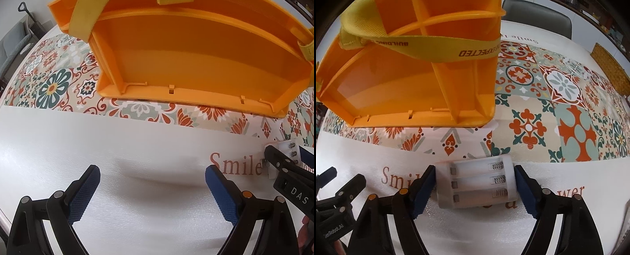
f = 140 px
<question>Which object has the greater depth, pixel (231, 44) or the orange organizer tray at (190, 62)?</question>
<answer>The orange organizer tray at (190, 62).</answer>
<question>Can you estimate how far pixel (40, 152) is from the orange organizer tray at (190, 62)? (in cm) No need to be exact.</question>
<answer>24 centimetres.</answer>
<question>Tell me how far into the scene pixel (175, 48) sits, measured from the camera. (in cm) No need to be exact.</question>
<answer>10 centimetres.</answer>
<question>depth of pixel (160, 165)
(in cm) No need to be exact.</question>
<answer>14 centimetres.</answer>
